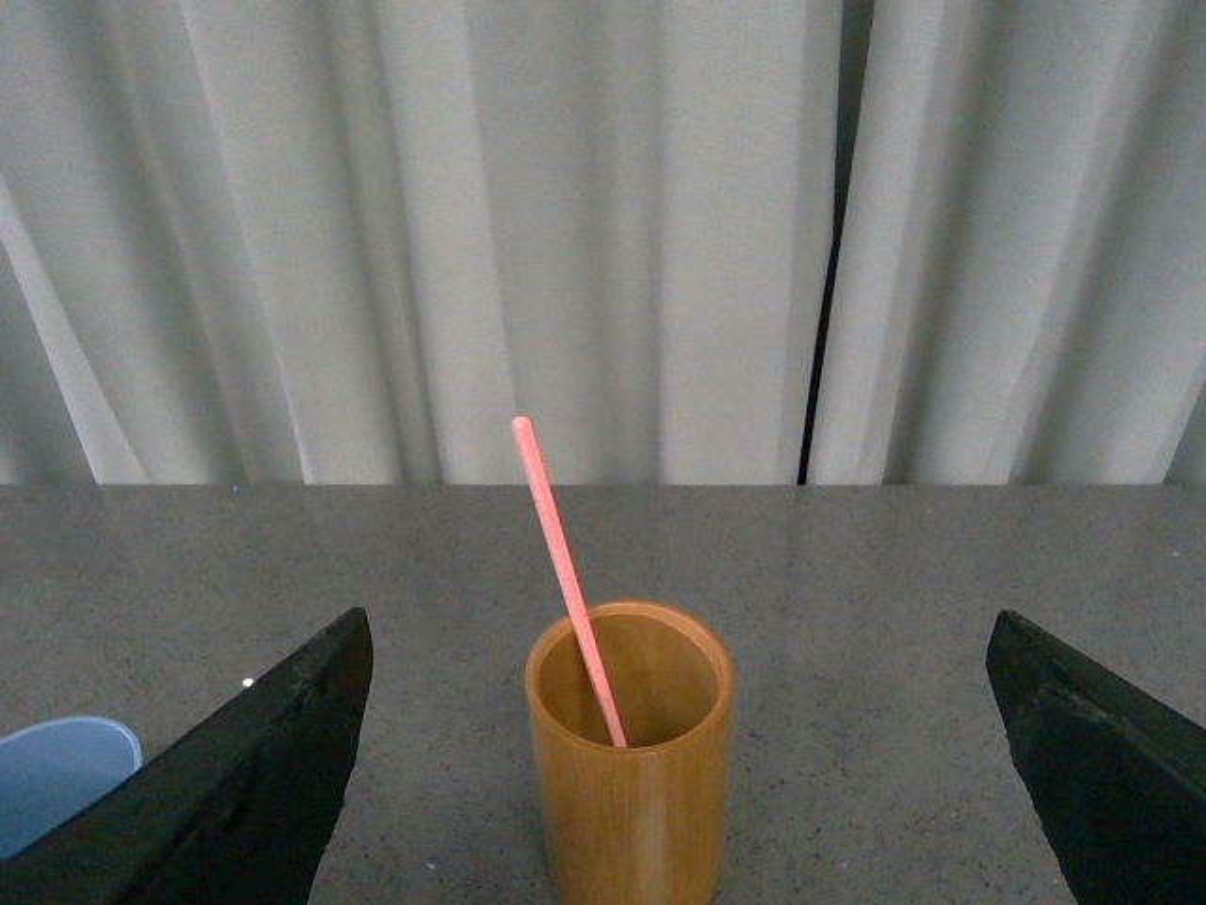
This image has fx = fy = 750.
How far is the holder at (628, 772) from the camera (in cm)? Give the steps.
True span ≈ 7.5 cm
Edges: (534, 752), (728, 752)
Span in the image = 728 - 534 = 194 px
Depth = focal length · true span / span in the image = 750 · 7.5 / 194 = 29.0 cm
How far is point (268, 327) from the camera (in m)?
0.588
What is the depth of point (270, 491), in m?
0.673
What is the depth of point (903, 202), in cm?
52.7
